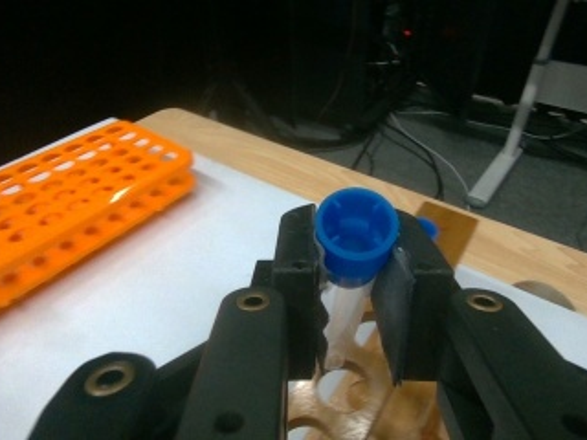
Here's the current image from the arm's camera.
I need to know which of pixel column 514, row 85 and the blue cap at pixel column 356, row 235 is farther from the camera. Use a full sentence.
Between pixel column 514, row 85 and the blue cap at pixel column 356, row 235, the one lying at greater depth is pixel column 514, row 85.
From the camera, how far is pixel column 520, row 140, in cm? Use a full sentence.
Relative to the camera, pixel column 520, row 140 sits at a depth of 148.6 cm.
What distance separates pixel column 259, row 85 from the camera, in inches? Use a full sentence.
Relative to the camera, pixel column 259, row 85 sits at a depth of 60.1 in.
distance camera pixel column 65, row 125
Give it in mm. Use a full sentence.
Pixel column 65, row 125 lies at roughly 1115 mm from the camera.
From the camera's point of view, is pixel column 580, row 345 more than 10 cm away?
yes
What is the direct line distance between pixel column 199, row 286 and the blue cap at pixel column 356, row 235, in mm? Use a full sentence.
As the crow flies, pixel column 199, row 286 to the blue cap at pixel column 356, row 235 is 260 mm.
